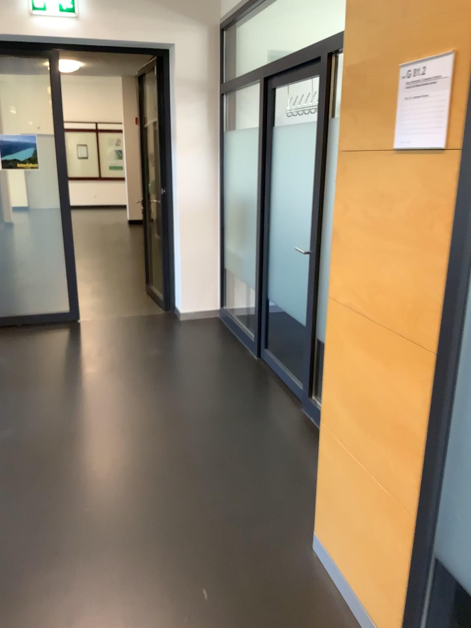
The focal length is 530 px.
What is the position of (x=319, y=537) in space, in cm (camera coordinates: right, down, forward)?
(34, 93, 212)

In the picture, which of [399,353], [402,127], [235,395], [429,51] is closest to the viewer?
[429,51]

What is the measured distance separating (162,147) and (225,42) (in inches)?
42.3

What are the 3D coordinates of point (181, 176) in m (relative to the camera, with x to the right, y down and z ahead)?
(-0.49, -1.20, 4.86)

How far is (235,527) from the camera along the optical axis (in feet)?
7.52

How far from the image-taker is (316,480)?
2092mm

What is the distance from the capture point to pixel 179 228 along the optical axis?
4887 millimetres

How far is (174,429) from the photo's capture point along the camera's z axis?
10.2 ft

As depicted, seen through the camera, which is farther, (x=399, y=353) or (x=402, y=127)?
(x=399, y=353)

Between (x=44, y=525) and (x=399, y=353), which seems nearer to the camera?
(x=399, y=353)

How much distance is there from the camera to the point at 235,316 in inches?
195

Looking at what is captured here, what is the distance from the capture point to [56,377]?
149 inches

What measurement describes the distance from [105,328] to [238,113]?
7.55ft

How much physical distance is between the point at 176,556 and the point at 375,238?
149cm

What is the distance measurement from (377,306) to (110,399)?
2.34 metres

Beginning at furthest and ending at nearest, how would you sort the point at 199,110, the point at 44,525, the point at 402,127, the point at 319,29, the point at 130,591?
the point at 199,110, the point at 319,29, the point at 44,525, the point at 130,591, the point at 402,127

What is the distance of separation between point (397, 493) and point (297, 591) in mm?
705

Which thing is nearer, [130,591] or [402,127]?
[402,127]

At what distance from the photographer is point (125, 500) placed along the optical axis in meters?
2.46

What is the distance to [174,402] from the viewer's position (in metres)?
3.45

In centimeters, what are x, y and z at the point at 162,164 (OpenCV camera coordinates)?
(-67, -133, 489)

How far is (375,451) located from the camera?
1.65 metres

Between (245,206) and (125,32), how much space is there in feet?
5.77
